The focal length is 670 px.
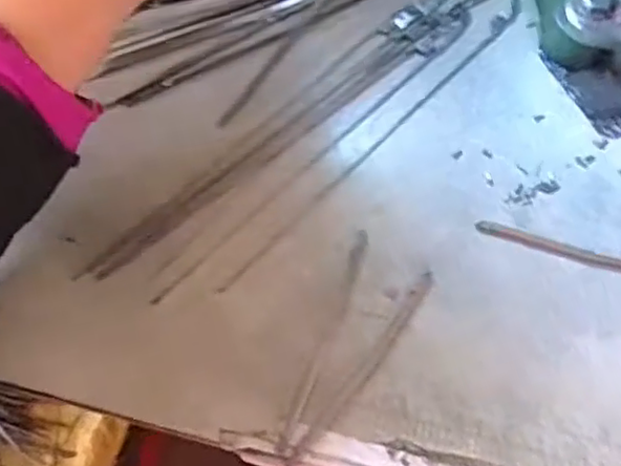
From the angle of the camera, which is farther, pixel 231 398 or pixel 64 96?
pixel 231 398

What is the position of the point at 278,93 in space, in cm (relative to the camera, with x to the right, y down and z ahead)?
(-1.6, -6.8, 32.7)

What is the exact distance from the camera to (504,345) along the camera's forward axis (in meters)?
0.28

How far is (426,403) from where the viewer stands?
0.28 m

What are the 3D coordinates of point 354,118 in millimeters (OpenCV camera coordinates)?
(21, -55, 320)

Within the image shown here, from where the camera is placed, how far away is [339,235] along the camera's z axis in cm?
30.1

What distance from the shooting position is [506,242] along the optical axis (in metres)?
0.30

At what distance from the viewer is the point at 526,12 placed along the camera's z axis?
332 millimetres

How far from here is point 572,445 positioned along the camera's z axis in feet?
0.88

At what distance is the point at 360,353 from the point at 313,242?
5.3 centimetres

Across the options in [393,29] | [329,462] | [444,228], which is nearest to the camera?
[329,462]

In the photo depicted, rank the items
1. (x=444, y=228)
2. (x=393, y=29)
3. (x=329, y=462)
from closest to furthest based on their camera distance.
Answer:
(x=329, y=462) → (x=444, y=228) → (x=393, y=29)

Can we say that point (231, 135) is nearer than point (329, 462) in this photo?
No

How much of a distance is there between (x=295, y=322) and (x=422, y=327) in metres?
0.06

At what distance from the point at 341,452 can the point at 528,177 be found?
0.15 metres

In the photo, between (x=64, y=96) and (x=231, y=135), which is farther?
(x=231, y=135)

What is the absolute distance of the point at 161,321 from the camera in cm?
29.4

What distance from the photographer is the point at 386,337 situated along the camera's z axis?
0.939ft

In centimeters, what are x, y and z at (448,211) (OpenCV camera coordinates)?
(6.3, -1.0, 30.2)

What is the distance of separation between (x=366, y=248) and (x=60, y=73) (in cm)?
14.1

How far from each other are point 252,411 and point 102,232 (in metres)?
0.10

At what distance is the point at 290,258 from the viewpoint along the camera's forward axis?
0.30 m

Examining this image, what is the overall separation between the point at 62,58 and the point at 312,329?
0.473 ft
